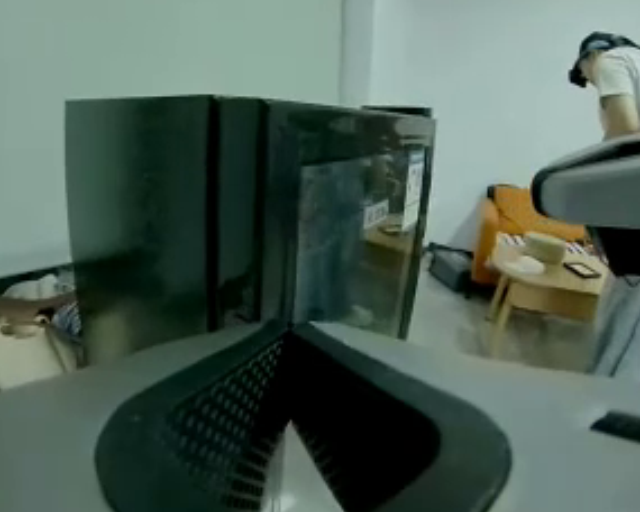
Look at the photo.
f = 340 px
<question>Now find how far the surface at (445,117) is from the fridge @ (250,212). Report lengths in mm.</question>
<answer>2508</answer>
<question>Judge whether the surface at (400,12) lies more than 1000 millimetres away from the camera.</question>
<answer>yes</answer>
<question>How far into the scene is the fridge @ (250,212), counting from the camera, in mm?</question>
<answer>203</answer>
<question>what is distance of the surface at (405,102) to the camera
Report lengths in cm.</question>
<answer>213.7</answer>
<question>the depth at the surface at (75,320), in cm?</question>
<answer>63.0</answer>
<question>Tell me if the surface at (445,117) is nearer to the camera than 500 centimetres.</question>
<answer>yes</answer>
